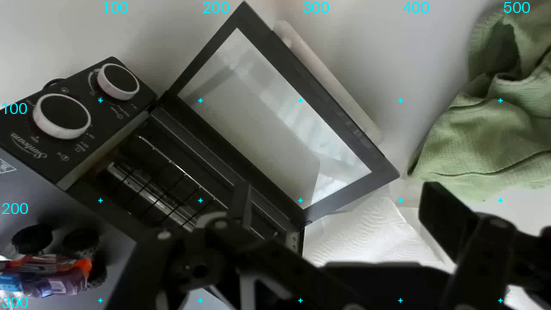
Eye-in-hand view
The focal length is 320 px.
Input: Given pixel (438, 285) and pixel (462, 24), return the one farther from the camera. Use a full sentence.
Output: Of the two, pixel (438, 285) and pixel (462, 24), the farther is pixel (462, 24).
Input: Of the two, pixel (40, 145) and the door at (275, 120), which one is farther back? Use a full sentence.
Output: Of pixel (40, 145) and the door at (275, 120), the one farther from the camera is the door at (275, 120).
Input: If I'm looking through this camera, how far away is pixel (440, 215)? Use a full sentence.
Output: The distance from the camera to pixel (440, 215) is 141 millimeters.
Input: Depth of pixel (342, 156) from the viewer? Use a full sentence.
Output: The camera's distance to pixel (342, 156) comes out to 415 millimeters.
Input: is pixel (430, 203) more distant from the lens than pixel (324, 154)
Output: no
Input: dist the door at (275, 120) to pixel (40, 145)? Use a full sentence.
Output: The real-world distance between the door at (275, 120) and pixel (40, 145) is approximately 266 millimeters.
